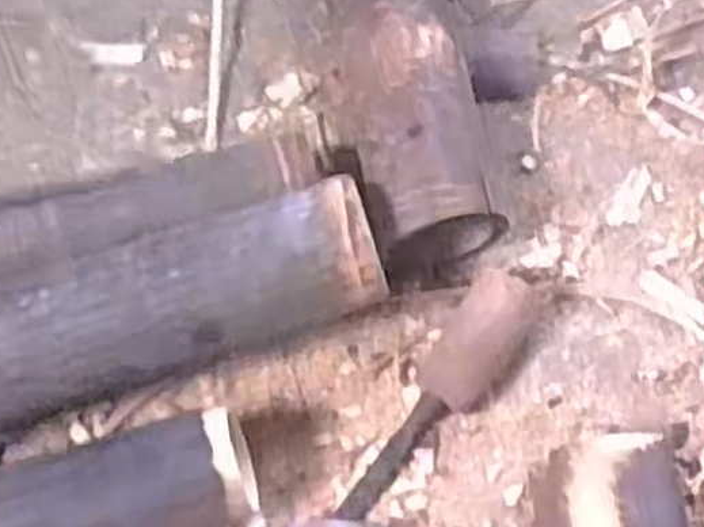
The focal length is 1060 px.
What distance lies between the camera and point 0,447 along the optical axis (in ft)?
2.096

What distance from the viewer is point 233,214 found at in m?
0.594

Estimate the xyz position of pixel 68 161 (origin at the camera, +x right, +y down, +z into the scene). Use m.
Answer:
(-0.177, -0.065, 0.712)

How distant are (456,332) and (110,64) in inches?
12.42

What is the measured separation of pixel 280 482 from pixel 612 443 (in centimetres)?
19.1

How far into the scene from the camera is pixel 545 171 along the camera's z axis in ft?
2.197

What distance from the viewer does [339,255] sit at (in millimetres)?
569

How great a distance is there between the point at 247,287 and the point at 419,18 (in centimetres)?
20.2

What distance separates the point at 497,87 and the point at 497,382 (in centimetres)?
20.3

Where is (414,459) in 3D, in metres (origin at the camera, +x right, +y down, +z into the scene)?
(0.037, 0.112, 0.606)

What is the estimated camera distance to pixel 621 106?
68.3 centimetres

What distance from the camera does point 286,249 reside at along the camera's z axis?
57.0cm

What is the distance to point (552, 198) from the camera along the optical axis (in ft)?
2.173

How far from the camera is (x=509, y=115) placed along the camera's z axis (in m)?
0.692

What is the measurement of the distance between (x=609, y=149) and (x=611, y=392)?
0.536 ft

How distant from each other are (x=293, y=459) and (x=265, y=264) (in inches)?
4.85

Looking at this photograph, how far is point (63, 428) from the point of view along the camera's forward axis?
639mm

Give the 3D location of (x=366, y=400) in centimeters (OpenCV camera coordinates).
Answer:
(1.0, 8.0, 62.8)
